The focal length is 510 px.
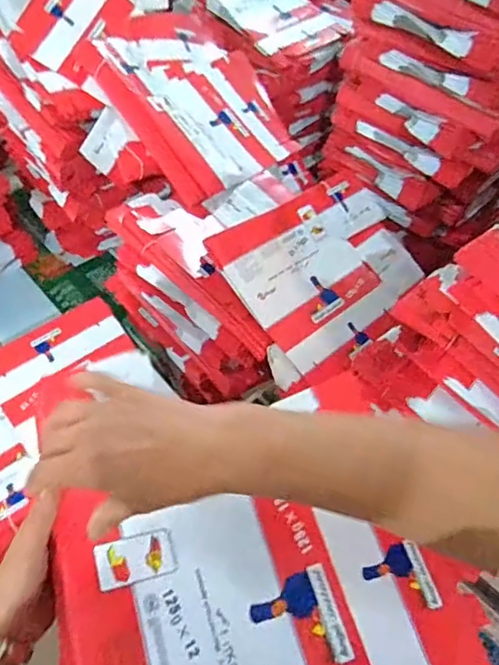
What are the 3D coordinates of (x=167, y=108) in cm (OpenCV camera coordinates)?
(-15.3, -41.7, 94.9)

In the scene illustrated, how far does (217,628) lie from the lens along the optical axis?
1.296 feet

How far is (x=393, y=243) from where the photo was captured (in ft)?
3.109

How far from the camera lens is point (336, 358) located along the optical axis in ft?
2.589

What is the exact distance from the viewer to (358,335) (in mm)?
822

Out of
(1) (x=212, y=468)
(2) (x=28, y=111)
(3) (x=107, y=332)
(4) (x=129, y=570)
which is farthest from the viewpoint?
(2) (x=28, y=111)

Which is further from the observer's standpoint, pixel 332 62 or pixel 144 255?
pixel 332 62

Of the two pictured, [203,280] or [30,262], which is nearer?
[203,280]

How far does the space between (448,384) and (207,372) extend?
428 millimetres

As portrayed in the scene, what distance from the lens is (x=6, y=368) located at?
87.4cm

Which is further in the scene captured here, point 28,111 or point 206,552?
point 28,111

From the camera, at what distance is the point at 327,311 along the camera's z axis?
83.5 cm

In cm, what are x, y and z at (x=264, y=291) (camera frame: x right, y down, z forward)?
(2.5, -6.5, 80.7)

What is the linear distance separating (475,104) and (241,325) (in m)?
0.574

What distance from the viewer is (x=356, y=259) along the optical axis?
2.943 feet

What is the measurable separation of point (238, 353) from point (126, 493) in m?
0.553

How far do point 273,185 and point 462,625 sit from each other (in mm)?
797

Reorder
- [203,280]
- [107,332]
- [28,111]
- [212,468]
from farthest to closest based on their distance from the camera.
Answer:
[28,111]
[107,332]
[203,280]
[212,468]

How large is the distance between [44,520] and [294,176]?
937 mm

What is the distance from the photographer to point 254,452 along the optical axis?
27.9 cm

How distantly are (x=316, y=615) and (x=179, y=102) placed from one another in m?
0.899

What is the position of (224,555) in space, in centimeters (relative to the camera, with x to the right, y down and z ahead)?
(-2.1, 18.6, 42.4)

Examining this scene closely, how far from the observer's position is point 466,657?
0.385 m
